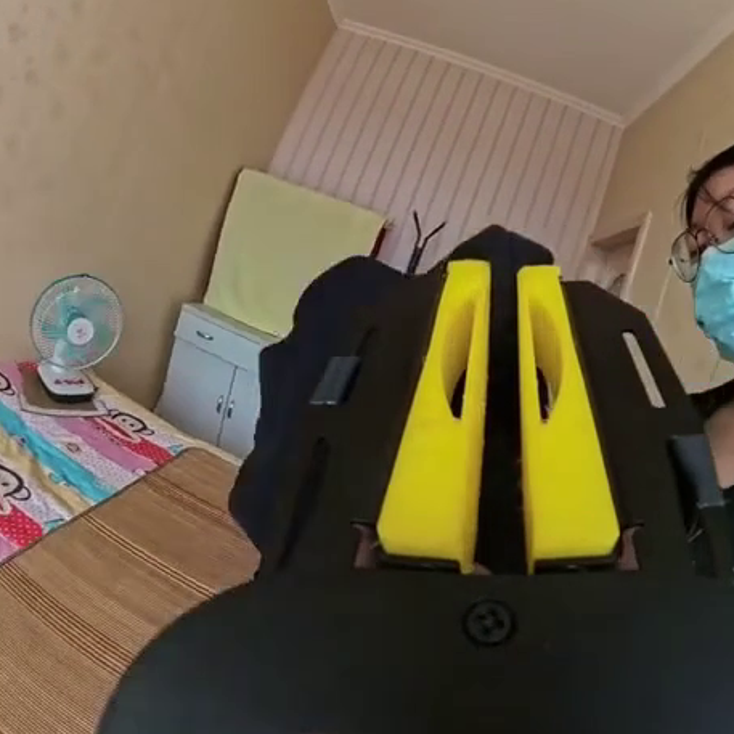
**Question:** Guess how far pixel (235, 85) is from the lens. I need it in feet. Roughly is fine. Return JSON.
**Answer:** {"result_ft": 8}

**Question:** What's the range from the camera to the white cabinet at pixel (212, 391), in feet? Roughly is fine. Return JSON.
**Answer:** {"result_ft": 9}

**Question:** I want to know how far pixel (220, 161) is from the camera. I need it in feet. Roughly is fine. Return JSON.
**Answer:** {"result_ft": 9}

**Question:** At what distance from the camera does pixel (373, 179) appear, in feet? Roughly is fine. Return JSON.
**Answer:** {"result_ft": 10}

